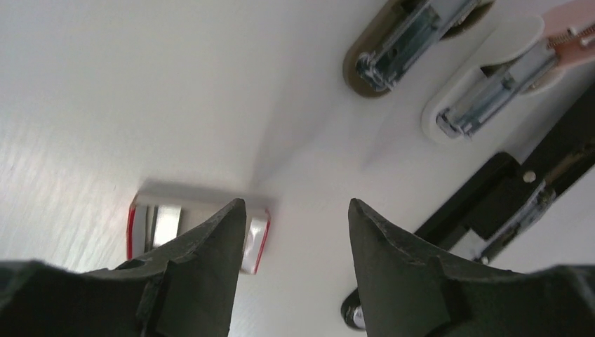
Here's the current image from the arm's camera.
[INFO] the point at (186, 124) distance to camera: 5 inches.
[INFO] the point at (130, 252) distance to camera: 6 inches.
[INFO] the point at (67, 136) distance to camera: 5 inches.
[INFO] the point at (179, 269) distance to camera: 3 inches.
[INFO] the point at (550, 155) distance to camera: 6 inches.
